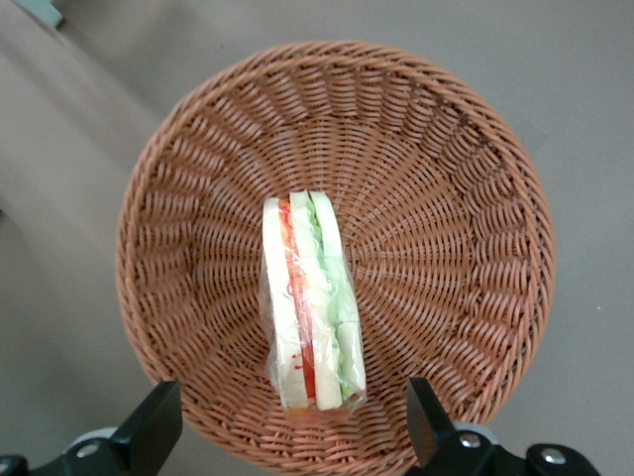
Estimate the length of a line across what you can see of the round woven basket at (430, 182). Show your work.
Actual size: about 29.0 cm
Edge pixels: (117, 258), (554, 258)
Apparent size = 554 - 117 = 437 px
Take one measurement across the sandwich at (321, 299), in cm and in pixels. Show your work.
Actual size: about 4.9 cm
Edge pixels: (270, 305), (354, 296)
Apparent size = sqrt((354 - 270)^2 + (305 - 296)^2) = 84 px
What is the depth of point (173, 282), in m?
0.29
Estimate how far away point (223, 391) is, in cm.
28.6
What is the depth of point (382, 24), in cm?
30.3
